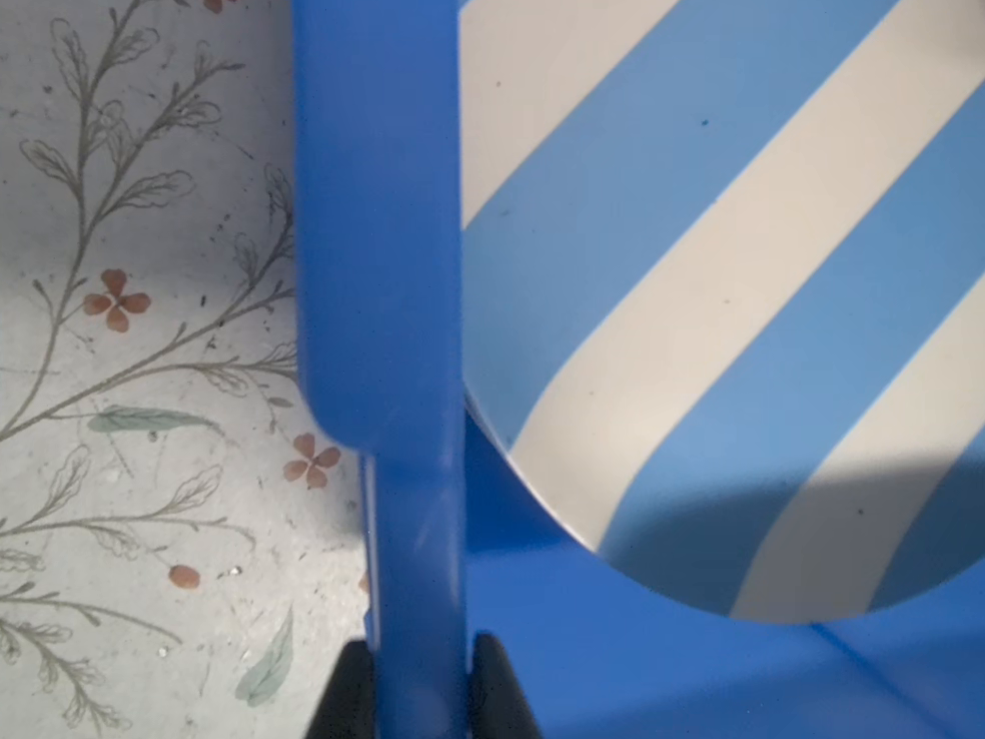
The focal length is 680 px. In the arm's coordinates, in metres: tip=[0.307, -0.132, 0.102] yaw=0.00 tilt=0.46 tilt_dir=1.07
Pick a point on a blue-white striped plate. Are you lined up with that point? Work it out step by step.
Blue-white striped plate: at (827, 220)
Where the gripper would land: (411, 680)
Offset right in the image ≈ 0.104 m
Offset up in the image ≈ 0.061 m
Image right, in the arm's axes = (cos(yaw), sin(yaw)) = (cos(0.00), sin(0.00)) = (1.000, 0.000)
Image up, in the arm's axes = (-sin(yaw), cos(yaw)) = (0.000, 1.000)
Move = offset right · image right + offset up · image up = 0.104 · (1.000, 0.000) + 0.061 · (0.000, 1.000) = (0.104, 0.061) m
New position = tip + move = (0.307, -0.132) + (0.104, 0.061) = (0.411, -0.071) m
Length of the move = √(0.104² + 0.061²) = 0.121 m
Lined up (within 0.02 m)? 0.121 ≥ 0.02, so no
